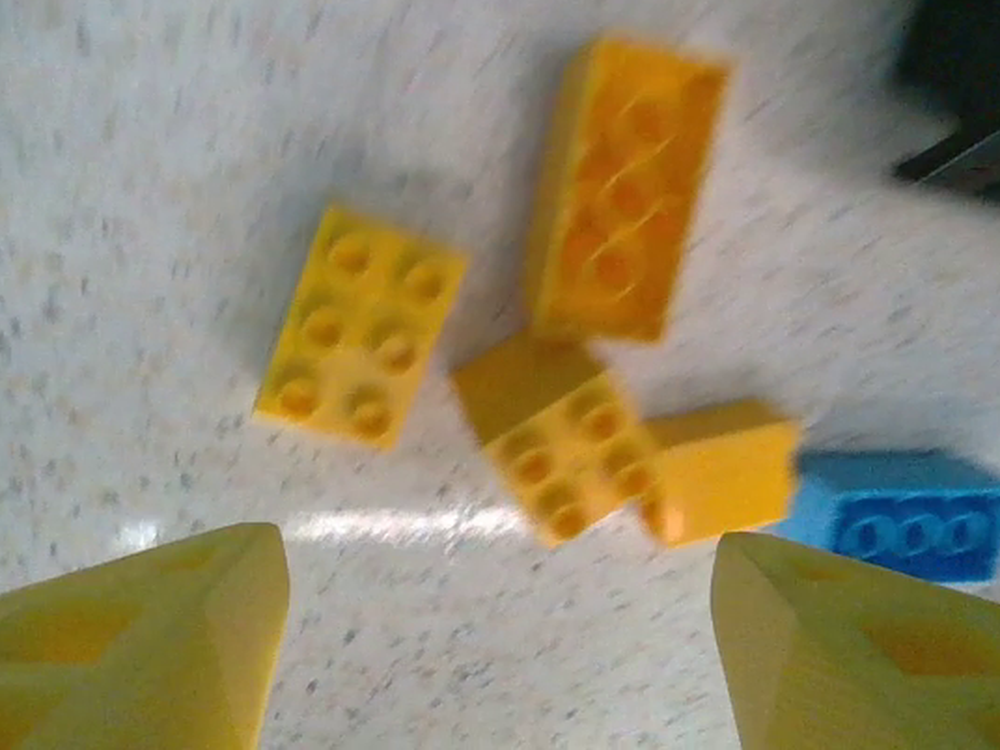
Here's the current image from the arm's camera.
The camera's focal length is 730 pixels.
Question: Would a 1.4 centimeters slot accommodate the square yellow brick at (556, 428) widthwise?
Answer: No

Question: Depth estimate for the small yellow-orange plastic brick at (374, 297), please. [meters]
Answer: Roughly 0.151 meters

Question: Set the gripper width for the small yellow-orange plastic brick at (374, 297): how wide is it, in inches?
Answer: Roughly 1.2 inches

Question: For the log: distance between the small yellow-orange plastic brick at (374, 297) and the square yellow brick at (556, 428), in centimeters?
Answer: Roughly 4.6 centimeters

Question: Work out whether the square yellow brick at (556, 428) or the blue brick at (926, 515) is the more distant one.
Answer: The blue brick

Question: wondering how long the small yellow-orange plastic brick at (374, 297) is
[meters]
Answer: Roughly 0.046 meters

